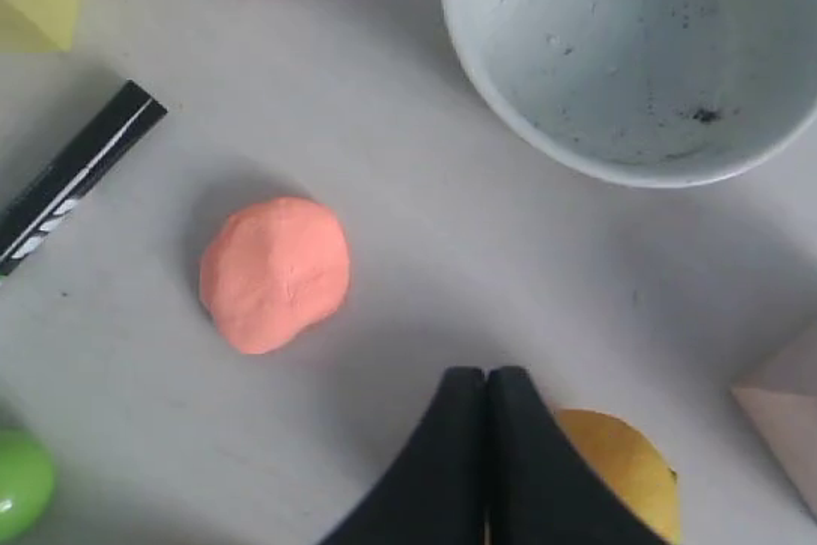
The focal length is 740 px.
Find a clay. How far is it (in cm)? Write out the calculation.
Position in the image: (276, 268)
Opposite edges: (208, 309), (342, 230)
Apparent size = √((342 - 208)² + (309 - 230)²) = 156 px
Physical size ≈ 4.9 cm
Distance from the camera = focal length × physical size / apparent size = 740 × 4.9 / 156 = 23.2 cm
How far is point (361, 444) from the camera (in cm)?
24.8
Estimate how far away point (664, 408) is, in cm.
25.9
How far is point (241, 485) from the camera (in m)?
0.242
